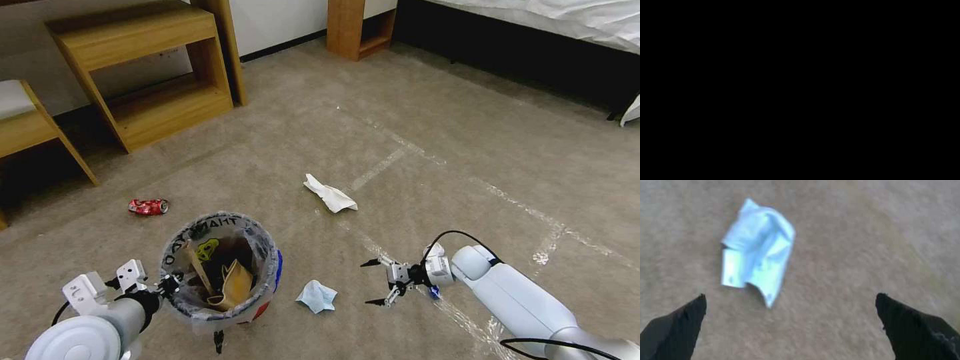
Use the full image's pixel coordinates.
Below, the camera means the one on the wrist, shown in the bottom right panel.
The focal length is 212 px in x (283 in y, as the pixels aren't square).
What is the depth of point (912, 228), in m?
0.425
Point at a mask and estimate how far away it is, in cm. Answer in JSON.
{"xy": [758, 251], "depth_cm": 27.2}
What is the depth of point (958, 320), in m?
0.336
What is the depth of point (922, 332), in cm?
8.7
